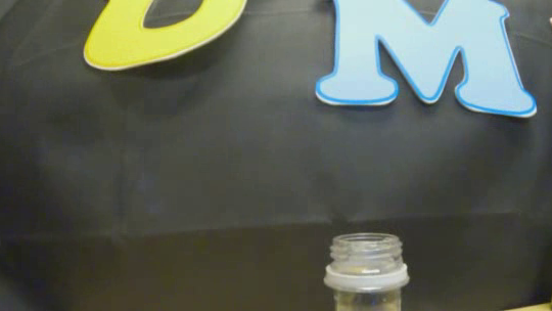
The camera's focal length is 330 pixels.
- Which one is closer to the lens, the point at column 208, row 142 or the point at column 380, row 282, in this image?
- That would be the point at column 380, row 282.
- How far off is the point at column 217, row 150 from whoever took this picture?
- Roughly 470 millimeters.
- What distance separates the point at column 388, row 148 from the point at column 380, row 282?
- It's about 386 millimeters.
